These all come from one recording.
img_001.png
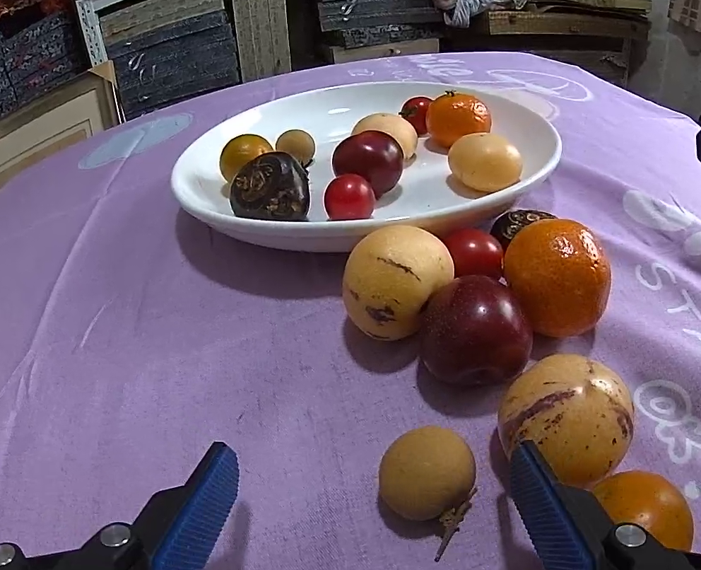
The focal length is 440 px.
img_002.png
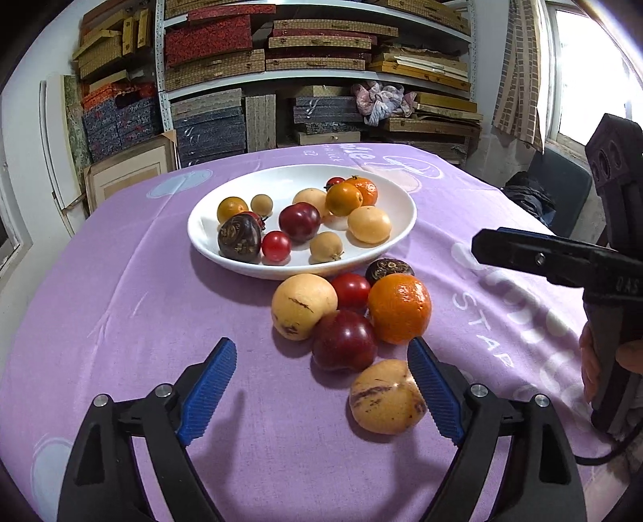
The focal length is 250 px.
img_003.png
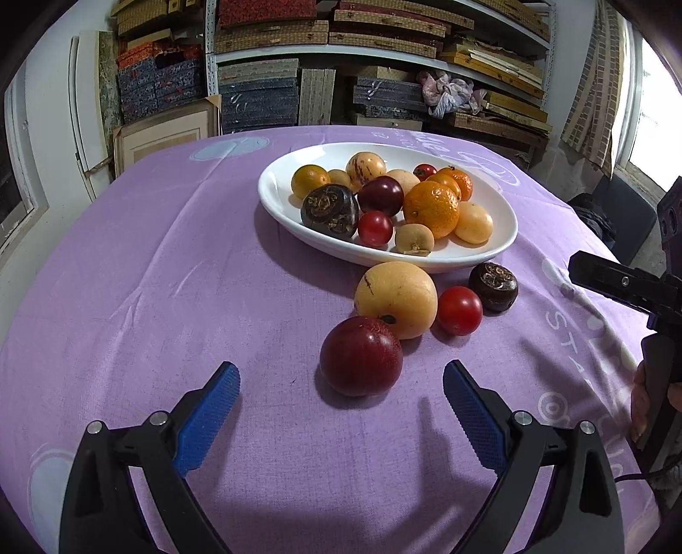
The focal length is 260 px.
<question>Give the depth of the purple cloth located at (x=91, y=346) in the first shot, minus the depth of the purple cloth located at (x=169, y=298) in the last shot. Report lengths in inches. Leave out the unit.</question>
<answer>1.4</answer>
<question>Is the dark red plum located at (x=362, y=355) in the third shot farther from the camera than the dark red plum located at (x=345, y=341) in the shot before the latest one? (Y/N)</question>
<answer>N</answer>
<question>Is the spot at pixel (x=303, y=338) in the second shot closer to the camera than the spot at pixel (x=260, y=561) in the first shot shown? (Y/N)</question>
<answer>N</answer>
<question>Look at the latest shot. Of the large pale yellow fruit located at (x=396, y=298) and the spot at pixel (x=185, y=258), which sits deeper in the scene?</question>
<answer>spot at pixel (x=185, y=258)</answer>
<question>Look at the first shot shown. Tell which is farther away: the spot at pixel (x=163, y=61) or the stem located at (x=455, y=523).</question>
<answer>spot at pixel (x=163, y=61)</answer>
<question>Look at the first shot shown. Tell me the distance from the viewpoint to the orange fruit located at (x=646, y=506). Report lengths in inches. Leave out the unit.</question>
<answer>3.2</answer>
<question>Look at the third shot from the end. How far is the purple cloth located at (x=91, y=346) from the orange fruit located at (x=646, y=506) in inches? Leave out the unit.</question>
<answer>9.9</answer>
